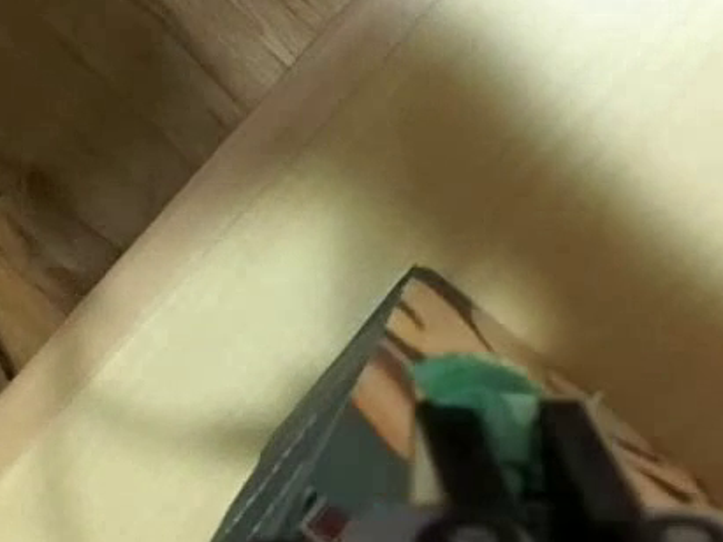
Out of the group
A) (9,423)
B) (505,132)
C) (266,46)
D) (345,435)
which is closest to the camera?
(345,435)

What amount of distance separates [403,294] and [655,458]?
4.84 inches

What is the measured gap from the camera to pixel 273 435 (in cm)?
52.4

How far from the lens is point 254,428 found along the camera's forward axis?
526 mm

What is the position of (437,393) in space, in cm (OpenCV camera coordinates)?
(1.0, 1.7, 17.4)

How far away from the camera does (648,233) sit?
49.3 cm

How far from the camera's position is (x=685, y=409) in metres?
0.50

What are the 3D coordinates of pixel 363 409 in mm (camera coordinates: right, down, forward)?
(0, 34, 311)

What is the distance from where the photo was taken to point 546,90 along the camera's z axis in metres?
0.49

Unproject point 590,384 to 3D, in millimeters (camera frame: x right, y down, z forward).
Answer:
(88, 45, 506)

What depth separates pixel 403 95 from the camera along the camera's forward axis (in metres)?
0.50

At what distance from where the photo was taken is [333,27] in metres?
0.50

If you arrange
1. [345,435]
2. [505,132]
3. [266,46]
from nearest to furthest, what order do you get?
[345,435] < [505,132] < [266,46]

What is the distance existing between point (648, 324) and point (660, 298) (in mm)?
11

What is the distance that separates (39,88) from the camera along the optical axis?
131.8 centimetres

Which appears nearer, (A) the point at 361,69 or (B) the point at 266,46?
(A) the point at 361,69

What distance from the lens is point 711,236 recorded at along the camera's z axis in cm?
49.1

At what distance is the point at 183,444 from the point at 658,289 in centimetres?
20.0

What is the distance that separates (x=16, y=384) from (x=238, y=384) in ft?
0.34

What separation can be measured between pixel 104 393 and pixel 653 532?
0.42 meters

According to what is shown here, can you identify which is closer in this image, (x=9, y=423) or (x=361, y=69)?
(x=361, y=69)

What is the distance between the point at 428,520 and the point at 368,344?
0.895 feet
